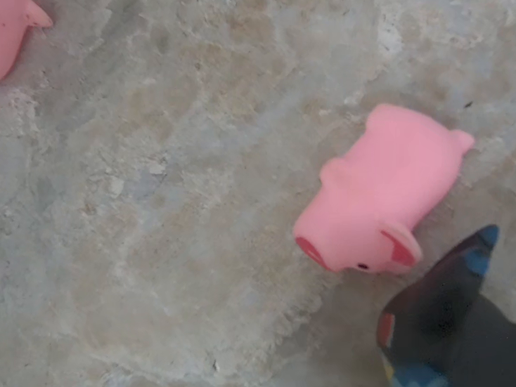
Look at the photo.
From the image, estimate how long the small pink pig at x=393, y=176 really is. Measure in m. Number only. 0.041
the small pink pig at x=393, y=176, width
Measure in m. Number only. 0.028
